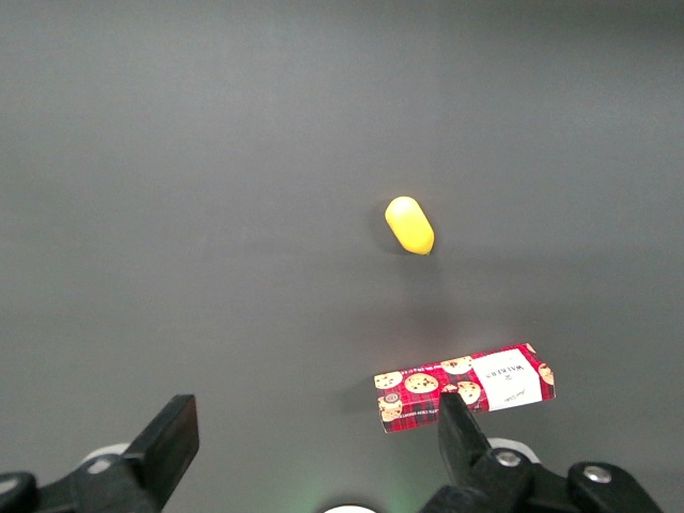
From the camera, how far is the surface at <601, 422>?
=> around 64.9 cm
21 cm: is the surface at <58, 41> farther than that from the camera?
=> yes
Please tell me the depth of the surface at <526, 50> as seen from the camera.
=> around 52.7 cm
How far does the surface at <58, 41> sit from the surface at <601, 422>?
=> around 94.1 cm
